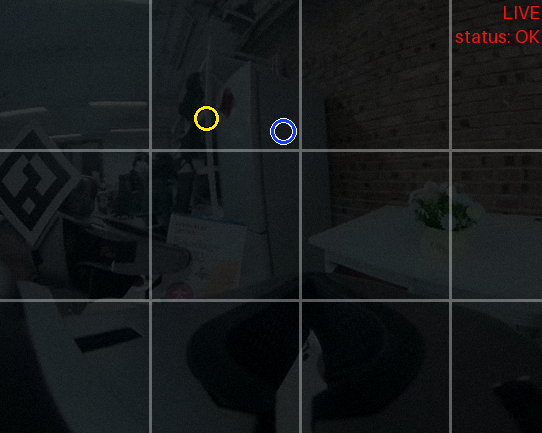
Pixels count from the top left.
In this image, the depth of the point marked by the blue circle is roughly 93.6 centimeters.
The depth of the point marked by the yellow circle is 121.6 centimeters.
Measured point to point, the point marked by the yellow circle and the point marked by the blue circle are 61.9 centimeters apart.
